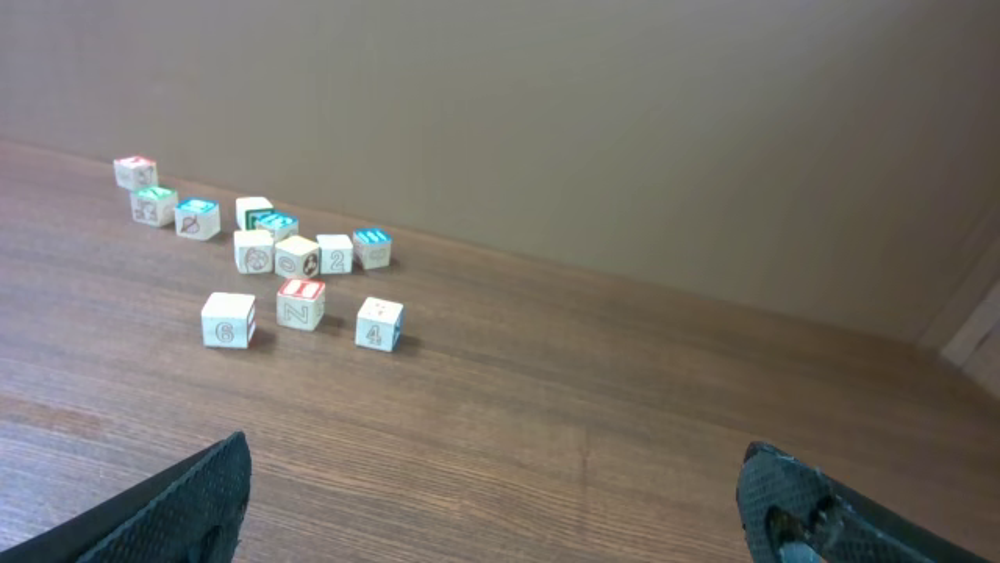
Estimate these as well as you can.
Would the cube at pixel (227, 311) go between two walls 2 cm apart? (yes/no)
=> No.
